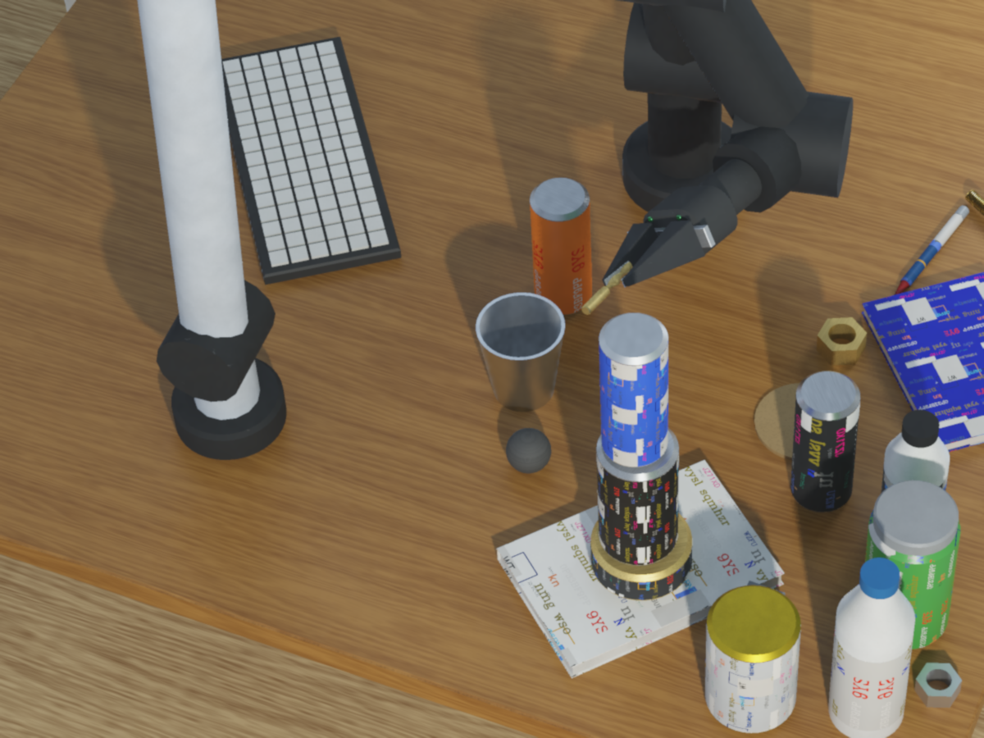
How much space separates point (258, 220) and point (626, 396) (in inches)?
23.81

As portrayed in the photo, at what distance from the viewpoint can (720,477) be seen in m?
2.427

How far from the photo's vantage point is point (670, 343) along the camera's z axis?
2529 mm

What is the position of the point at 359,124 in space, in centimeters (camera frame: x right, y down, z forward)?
(-12.9, -23.8, 270.8)

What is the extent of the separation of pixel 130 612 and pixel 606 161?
94.8cm

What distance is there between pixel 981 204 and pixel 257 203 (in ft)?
2.231

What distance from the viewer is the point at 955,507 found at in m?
2.215

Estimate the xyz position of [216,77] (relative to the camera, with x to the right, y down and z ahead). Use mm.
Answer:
(-212, -224, 2145)

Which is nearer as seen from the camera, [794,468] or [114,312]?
[794,468]

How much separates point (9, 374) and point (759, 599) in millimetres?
753

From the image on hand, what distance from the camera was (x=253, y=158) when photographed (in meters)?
2.680

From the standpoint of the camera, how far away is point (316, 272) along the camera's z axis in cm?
259.8

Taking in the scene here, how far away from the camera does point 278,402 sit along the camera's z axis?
96.90 inches

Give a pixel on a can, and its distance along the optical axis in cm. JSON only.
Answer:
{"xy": [752, 658], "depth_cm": 217.5}

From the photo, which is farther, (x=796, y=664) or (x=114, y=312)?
(x=114, y=312)

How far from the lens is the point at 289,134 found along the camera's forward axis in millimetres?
2699

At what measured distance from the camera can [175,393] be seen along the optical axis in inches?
97.31
